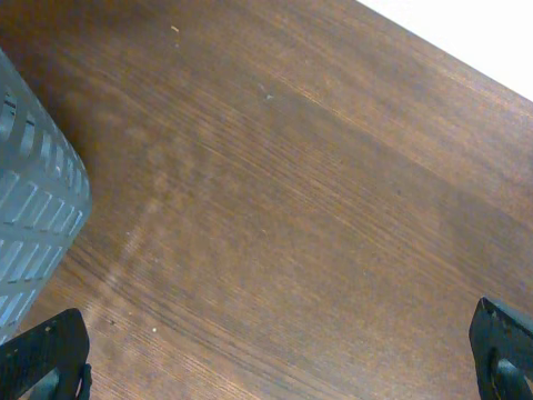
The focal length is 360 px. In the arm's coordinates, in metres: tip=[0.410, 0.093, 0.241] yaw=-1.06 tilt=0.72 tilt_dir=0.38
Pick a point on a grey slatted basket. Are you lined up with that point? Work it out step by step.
Grey slatted basket: pixel (1, 185)
Spot straight below the gripper: (237, 303)
Error right in the image ≈ -0.126 m
Error up in the image ≈ 0.060 m
Image right, in the arm's axes = (cos(yaw), sin(yaw)) = (cos(-1.06), sin(-1.06)) = (0.489, -0.872)
Image up, in the arm's axes = (-sin(yaw), cos(yaw)) = (0.872, 0.489)
Move = error right × image right + error up × image up = -0.126 × (0.489, -0.872) + 0.060 × (0.872, 0.489) = (-0.009, 0.139) m
New position = tip + move = (0.410, 0.093) + (-0.009, 0.139) = (0.401, 0.232) m
Length of the move = √((-0.009)² + 0.139²) = 0.139 m
Lined up (within 0.02 m)? 0.139 ≥ 0.02, so no
